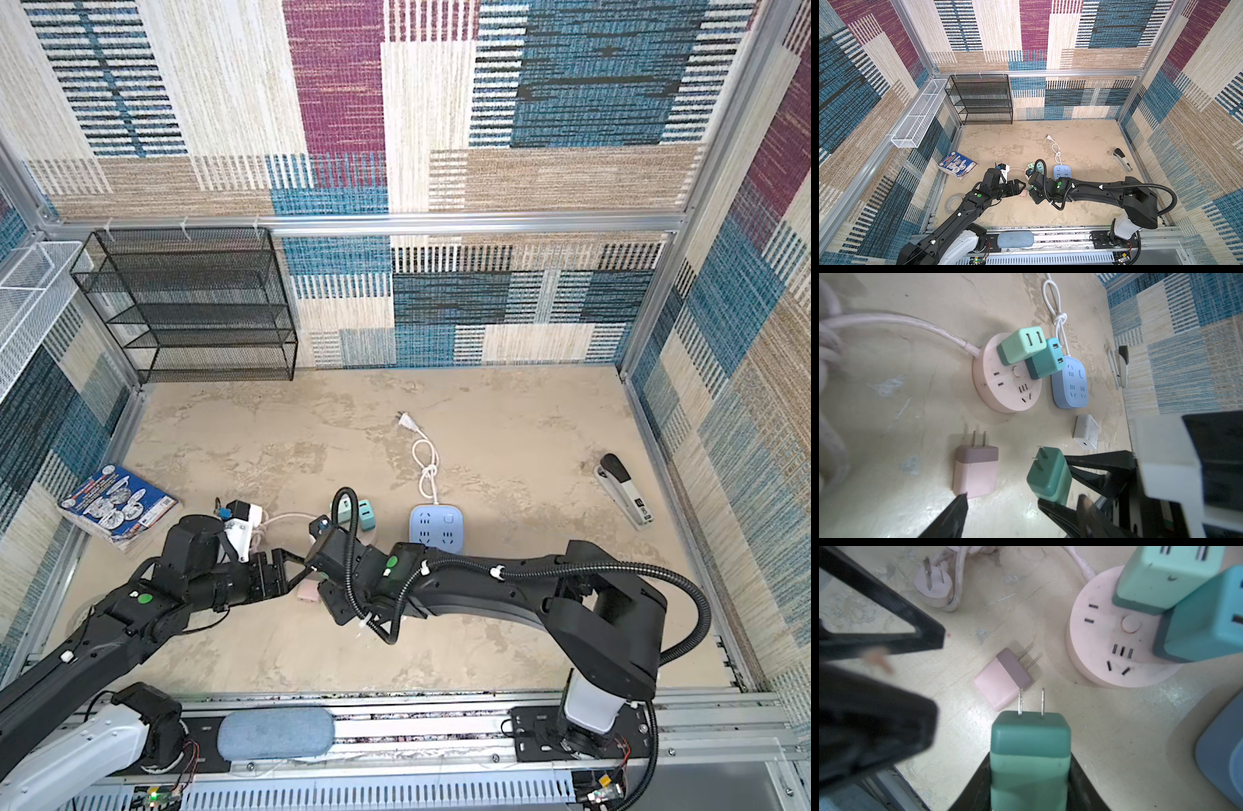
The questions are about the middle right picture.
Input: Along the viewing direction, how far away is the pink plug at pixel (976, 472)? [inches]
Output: Approx. 5.9 in.
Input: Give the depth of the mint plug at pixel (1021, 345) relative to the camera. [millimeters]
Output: Approx. 155 mm.
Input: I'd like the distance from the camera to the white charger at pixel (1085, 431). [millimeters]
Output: Approx. 311 mm.
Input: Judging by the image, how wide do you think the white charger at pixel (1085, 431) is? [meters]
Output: Approx. 0.058 m.
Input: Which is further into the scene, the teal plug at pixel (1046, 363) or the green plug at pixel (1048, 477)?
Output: The teal plug.
